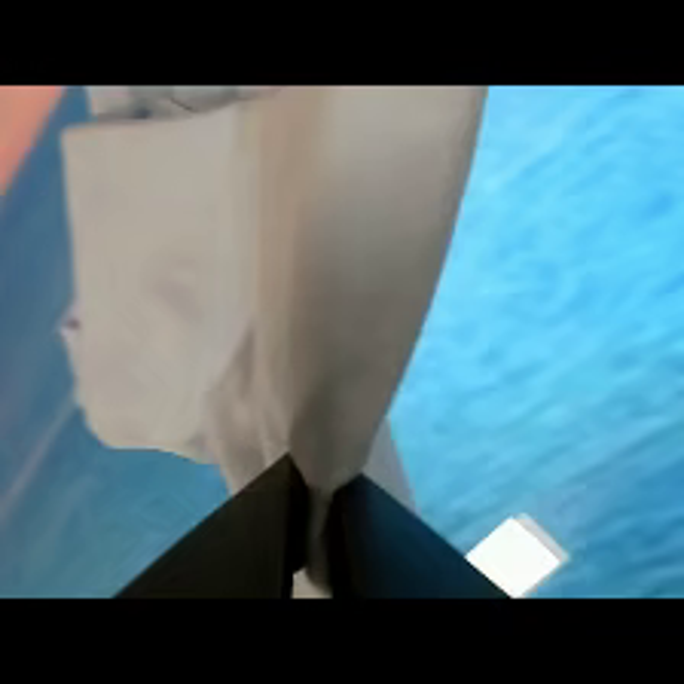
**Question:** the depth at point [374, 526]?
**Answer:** That's 0.123 m.

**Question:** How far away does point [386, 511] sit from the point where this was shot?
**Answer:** It's roughly 0.129 m from the lens.

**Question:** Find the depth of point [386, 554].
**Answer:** Somewhere near 0.112 m.

